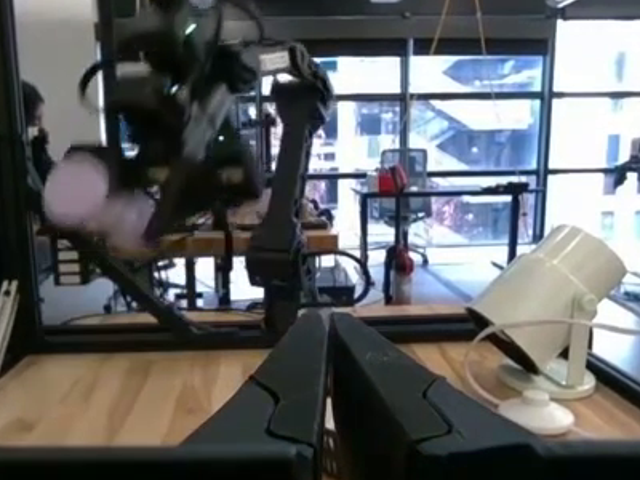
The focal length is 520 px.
I'd like the distance from the camera to the spot at 535,325. [meters]

0.56 m

Which is closer to where the photo was taken from, the spot at 380,287 or the spot at 588,132?

The spot at 380,287

Determine whether the spot at 180,37 is located at a distance greater than 1 m from the camera. Write 1 for yes and 0 for no.

0

is the camera less than 2 m away from the spot at 364,87
Write 1 for yes and 0 for no.

0

Where along the depth axis is the spot at 466,127, counting from the camera? [meters]

4.53 m

